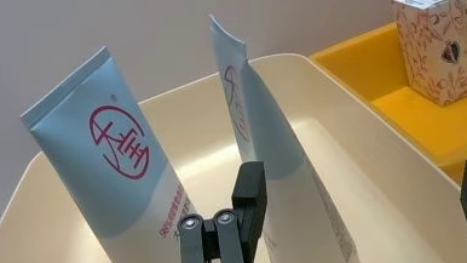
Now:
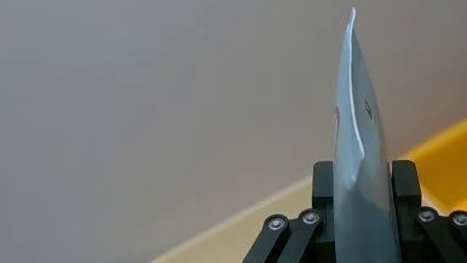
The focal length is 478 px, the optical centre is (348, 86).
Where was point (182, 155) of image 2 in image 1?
[115, 29]
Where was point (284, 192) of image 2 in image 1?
[209, 77]
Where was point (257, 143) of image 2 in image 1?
[185, 27]
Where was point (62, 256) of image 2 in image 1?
out of view
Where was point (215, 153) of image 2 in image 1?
[147, 31]
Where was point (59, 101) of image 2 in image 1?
out of view
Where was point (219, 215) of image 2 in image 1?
[148, 91]
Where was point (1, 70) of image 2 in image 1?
out of view
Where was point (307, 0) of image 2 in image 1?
out of view
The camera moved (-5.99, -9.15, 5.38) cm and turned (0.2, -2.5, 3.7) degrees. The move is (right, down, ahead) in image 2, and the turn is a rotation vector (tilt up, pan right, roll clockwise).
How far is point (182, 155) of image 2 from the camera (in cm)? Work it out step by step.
Match in image 1: (115, 29)
Lens distortion: small
Corrected for the turn = (115, 29) rotated by (-0.2, 2.5, -3.7) degrees = (137, 46)
Disparity in y = 46 - 155 = -109 px
Pixels from centre = 46 - 86 = -40 px
Depth = (focal length * move down - pixels from centre * move ahead) / disparity = (478 * (-9.15) - (-40) * 5.38) / (-109) = (-4373.7 - (-215.2)) / (-109) = -4158.5 / (-109) = 38.2 cm
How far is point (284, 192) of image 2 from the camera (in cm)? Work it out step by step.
Match in image 1: (209, 77)
Lens distortion: small
Corrected for the turn = (209, 77) rotated by (-0.2, 2.5, -3.7) degrees = (231, 87)
Disparity in y = 87 - 192 = -105 px
Pixels from centre = 87 - 86 = 1 px
Depth = (focal length * move down - pixels from centre * move ahead) / disparity = (478 * (-9.15) - 1 * 5.38) / (-105) = (-4373.7 - 5.38) / (-105) = -4379.08 / (-105) = 41.7 cm
